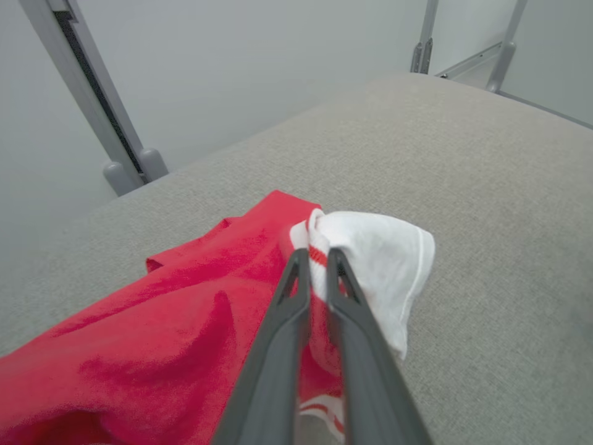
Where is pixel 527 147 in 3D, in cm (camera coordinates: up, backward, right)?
(8.9, -33.0, 27.0)

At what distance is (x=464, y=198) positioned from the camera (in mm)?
276

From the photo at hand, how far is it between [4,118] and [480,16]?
140.9cm

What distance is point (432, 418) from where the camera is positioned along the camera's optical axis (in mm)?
159

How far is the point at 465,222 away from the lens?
10.06 inches

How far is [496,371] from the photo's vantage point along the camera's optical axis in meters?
0.173

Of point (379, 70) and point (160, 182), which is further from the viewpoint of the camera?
point (379, 70)

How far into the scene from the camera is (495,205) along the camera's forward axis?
26.8 cm

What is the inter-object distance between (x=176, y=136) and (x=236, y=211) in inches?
17.47

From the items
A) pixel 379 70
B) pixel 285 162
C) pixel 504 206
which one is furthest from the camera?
pixel 379 70

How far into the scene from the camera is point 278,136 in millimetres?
399

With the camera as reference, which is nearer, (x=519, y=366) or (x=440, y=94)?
(x=519, y=366)

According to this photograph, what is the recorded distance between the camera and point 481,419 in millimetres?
157

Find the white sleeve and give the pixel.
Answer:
(382, 254)

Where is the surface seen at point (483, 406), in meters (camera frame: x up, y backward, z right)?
(-0.109, -0.162, 0.110)

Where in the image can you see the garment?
(178, 309)

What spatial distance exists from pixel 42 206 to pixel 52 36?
27.7 cm

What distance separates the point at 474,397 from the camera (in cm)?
16.5

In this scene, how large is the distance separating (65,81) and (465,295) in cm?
62.2
